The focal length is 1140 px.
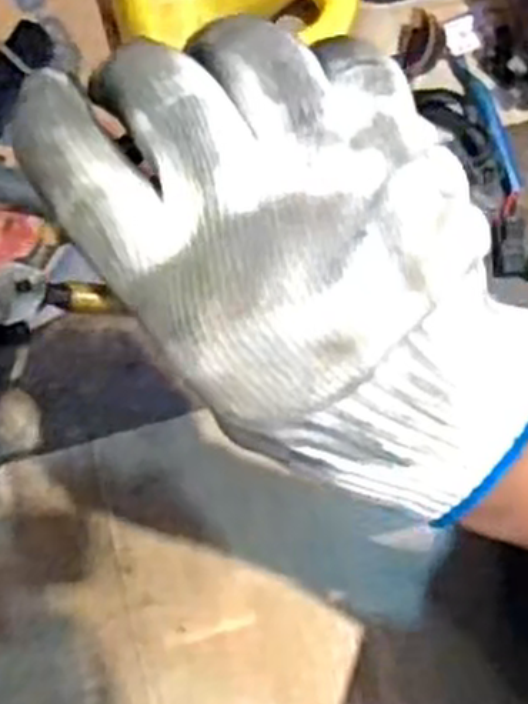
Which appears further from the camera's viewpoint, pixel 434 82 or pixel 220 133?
pixel 434 82

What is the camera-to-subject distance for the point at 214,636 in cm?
79.2

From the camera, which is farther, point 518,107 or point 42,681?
point 518,107

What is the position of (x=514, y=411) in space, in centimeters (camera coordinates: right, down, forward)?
(6.8, 1.6, 30.7)

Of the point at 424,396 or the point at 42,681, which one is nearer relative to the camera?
the point at 424,396

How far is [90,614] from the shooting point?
79.5 cm

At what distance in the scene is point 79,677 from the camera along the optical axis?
0.79m

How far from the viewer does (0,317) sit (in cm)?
31.0

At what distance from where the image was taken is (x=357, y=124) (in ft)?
0.94

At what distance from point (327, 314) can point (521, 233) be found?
1.951 feet

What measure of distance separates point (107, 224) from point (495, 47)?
2.176ft

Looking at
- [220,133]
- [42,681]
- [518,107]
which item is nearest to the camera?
[220,133]

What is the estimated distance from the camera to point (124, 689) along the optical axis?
78.6cm

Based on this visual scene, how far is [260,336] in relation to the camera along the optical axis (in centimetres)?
28.4

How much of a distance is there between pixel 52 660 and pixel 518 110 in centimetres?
52.5

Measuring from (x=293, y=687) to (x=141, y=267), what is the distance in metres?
0.55

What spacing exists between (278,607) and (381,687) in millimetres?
85

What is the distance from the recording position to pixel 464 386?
302 millimetres

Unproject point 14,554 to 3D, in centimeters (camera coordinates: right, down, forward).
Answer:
(-16.7, 13.5, 79.8)

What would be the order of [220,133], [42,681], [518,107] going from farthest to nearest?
[518,107] → [42,681] → [220,133]

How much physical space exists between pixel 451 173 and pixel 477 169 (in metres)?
0.56

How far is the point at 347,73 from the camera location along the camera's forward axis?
292 millimetres

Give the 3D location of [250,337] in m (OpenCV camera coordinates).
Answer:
(-0.003, -0.004, 0.284)
